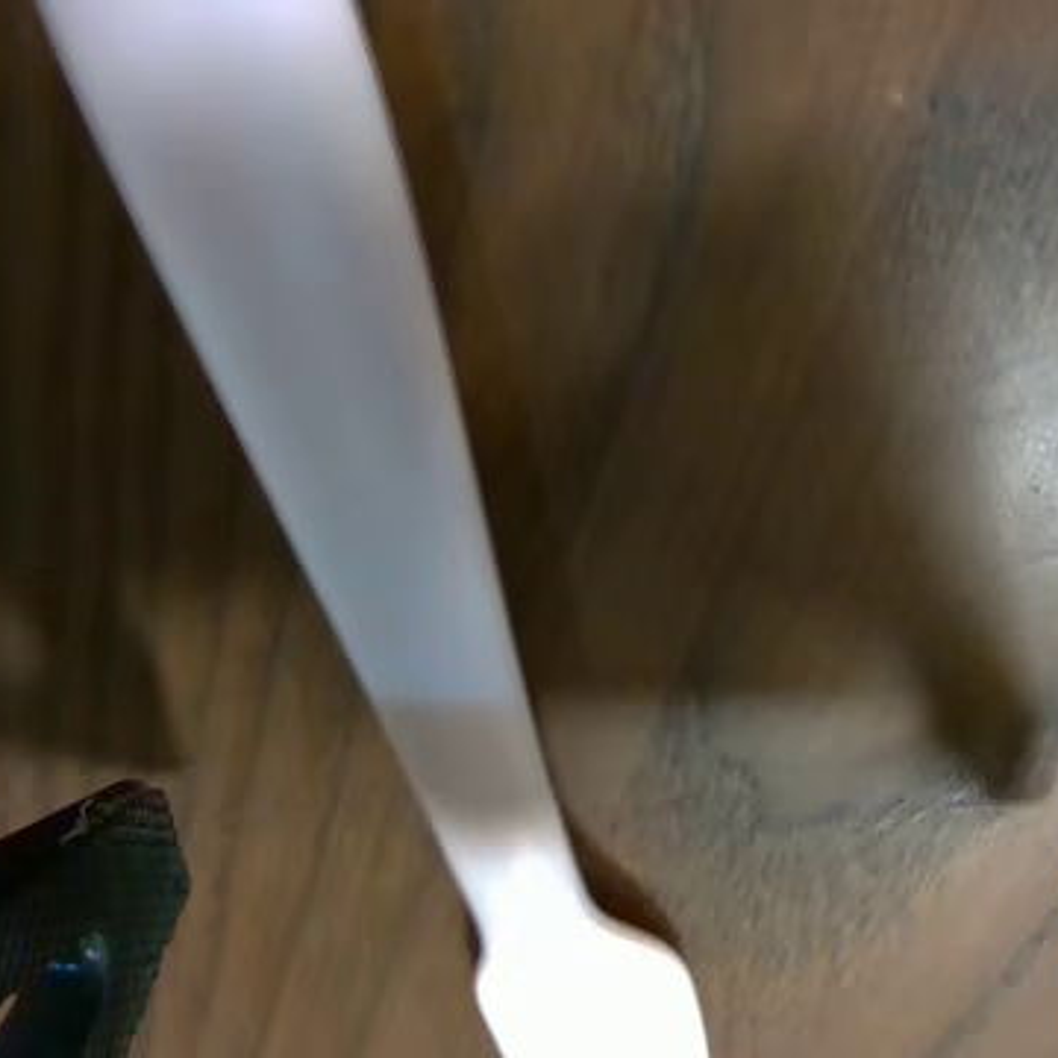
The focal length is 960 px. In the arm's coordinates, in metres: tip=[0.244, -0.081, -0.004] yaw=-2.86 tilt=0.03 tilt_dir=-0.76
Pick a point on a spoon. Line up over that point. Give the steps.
Spoon: at (224, 86)
Spot straight below the gripper: (611, 799)
Gap right in the picture ≈ -0.030 m
Gap up in the picture ≈ 0.071 m
Picture right, in the arm's axes = (cos(yaw), sin(yaw)) = (cos(-2.86), sin(-2.86)) = (-0.961, -0.278)
Picture up, in the arm's axes = (-sin(yaw), cos(yaw)) = (0.278, -0.961)
Move = gap right · picture right + gap up · picture up = -0.030 · (-0.961, -0.278) + 0.071 · (0.278, -0.961) = (0.049, -0.060) m
Goal = tip + move = (0.244, -0.081) + (0.049, -0.060) = (0.293, -0.141) m
Length of the move = √(0.049² + (-0.060)²) = 0.077 m
Lined up already (within 0.02 m)? 0.077 ≥ 0.02, so no
